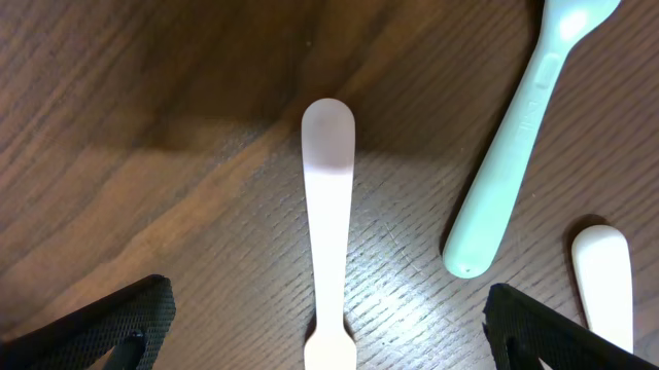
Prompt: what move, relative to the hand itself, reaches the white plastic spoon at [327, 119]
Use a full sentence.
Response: For the jaws to reach the white plastic spoon at [327, 119], they need to travel 0.000 metres to the right, 0.038 metres up and 0.064 metres forward.

